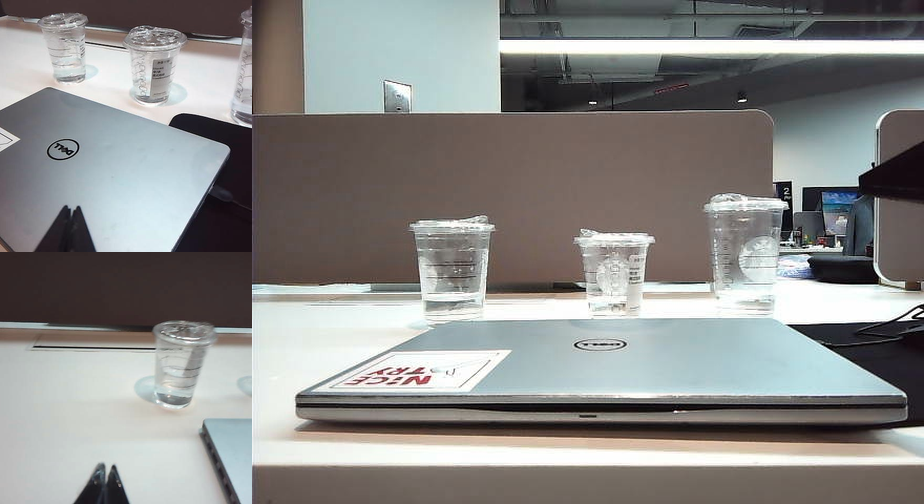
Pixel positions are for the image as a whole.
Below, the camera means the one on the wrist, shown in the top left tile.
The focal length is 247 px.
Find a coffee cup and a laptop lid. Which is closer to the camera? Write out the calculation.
Coffee cup: pixel (64, 47), depth ≈ 46.3 cm
Laptop lid: pixel (99, 176), depth ≈ 26.2 cm
Compare the depths: 26.2 < 46.3
Closer: laptop lid
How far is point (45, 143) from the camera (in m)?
0.316
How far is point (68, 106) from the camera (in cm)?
39.2
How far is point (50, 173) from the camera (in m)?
0.270
